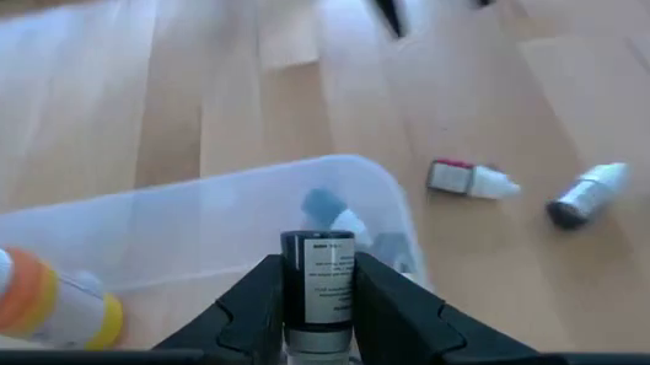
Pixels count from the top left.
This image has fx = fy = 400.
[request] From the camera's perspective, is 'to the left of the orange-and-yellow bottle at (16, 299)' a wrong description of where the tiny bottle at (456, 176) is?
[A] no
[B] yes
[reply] [B]
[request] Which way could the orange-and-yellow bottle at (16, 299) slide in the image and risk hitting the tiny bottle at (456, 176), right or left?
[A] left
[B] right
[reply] [B]
